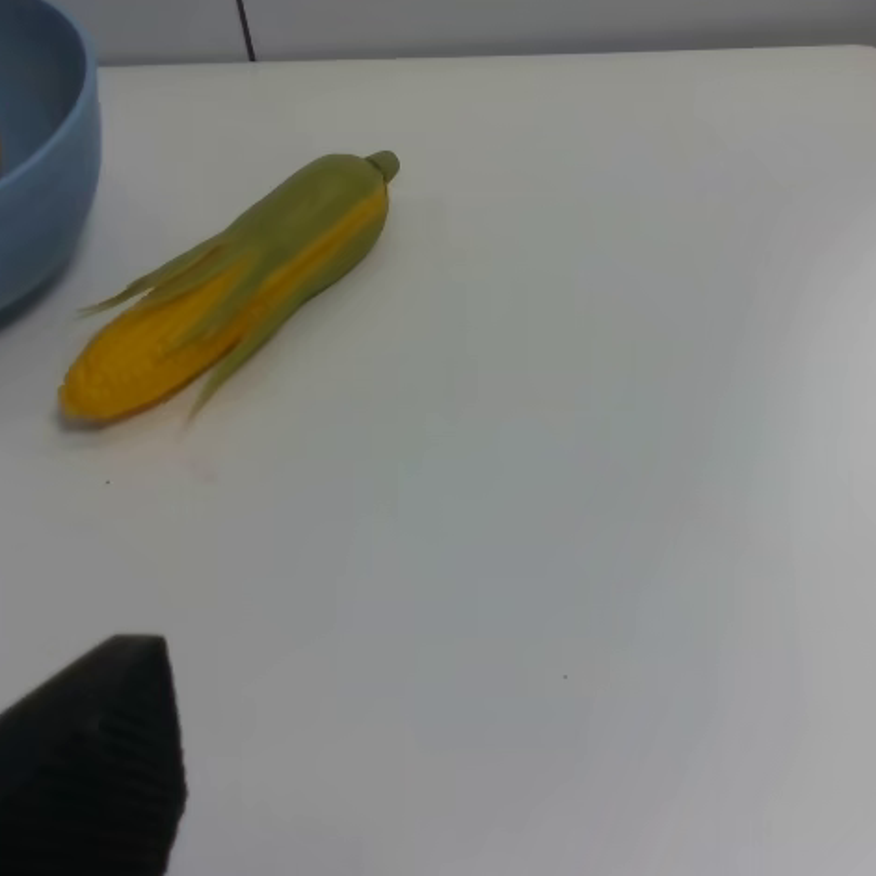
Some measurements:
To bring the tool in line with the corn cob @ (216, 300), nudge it left.
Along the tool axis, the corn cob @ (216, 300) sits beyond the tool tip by 36.7 centimeters.
